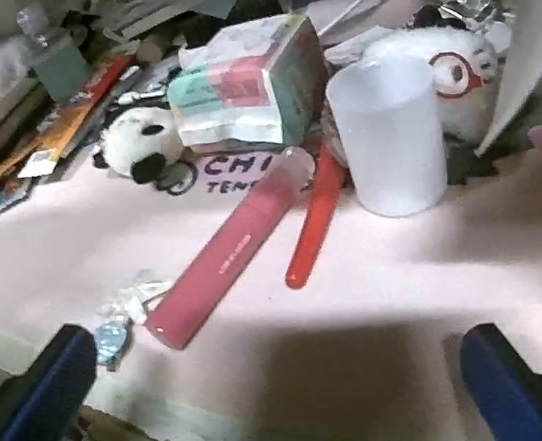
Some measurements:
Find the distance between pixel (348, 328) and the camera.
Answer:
14.8 cm.
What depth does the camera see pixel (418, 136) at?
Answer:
14.8 cm.
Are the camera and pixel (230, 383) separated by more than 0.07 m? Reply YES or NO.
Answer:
YES.
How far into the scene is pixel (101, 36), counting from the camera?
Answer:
42.2 cm.
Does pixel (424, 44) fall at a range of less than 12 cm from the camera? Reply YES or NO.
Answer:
NO.
